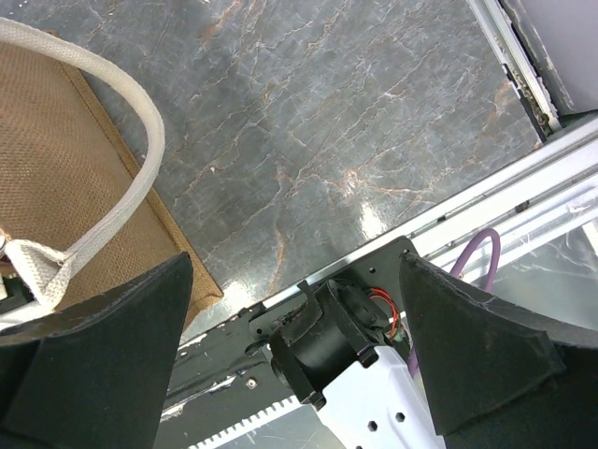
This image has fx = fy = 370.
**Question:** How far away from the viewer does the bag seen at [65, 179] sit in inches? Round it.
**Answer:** 10

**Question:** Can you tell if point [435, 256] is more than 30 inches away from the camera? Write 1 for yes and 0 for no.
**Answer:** 0

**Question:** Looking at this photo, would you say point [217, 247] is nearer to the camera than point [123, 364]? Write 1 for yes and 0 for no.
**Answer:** 0

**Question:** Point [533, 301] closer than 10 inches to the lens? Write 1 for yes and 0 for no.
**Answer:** 0

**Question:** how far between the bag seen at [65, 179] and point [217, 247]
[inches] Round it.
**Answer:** 7

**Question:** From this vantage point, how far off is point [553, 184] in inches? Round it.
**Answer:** 14

